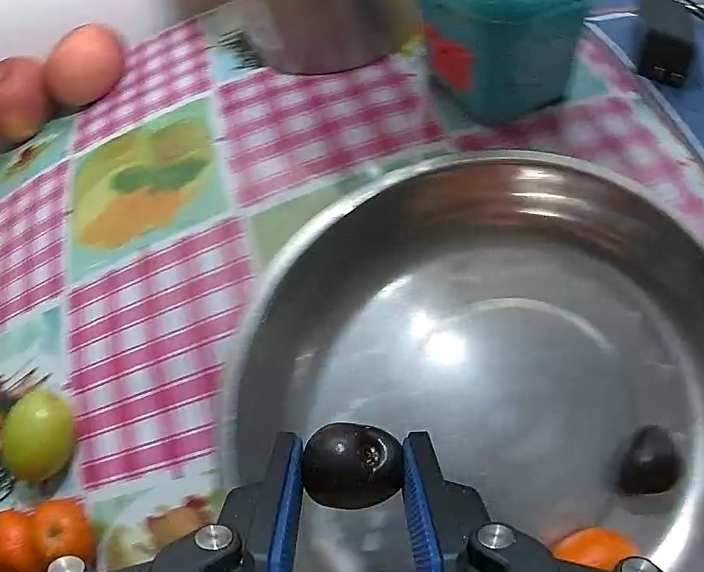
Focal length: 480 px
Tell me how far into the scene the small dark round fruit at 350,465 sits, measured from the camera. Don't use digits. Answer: one hundred nine millimetres
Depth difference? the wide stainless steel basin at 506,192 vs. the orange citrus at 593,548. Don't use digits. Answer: seventy-seven millimetres
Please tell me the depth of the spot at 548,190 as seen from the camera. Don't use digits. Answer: two hundred eight millimetres
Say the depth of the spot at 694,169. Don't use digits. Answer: two hundred twenty-six millimetres
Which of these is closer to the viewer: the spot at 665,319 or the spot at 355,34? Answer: the spot at 665,319
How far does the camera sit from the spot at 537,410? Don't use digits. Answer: one hundred ninety-one millimetres
